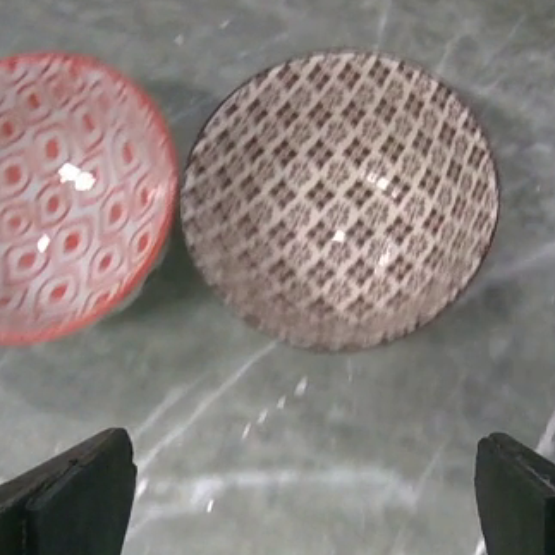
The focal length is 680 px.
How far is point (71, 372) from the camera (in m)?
0.305
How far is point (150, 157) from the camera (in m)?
0.281
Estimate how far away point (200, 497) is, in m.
0.292
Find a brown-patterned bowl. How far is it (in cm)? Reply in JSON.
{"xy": [341, 198], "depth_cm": 29.5}
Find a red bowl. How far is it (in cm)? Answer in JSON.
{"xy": [31, 188], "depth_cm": 30.3}
